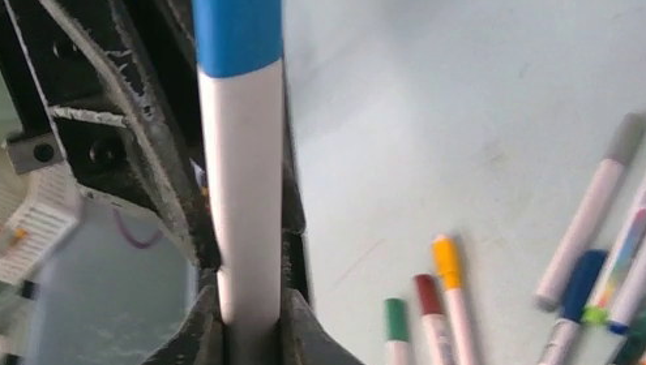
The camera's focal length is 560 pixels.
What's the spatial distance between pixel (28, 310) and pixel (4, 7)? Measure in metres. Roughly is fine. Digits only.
0.79

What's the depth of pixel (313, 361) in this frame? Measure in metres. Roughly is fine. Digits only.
0.09

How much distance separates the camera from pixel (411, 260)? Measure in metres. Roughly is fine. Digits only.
0.40

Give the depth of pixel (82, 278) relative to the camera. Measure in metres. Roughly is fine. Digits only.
0.72

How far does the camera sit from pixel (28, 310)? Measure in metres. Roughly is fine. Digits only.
0.80

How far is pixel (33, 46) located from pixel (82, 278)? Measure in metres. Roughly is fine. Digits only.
0.66

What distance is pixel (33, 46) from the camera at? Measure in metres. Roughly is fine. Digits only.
0.14

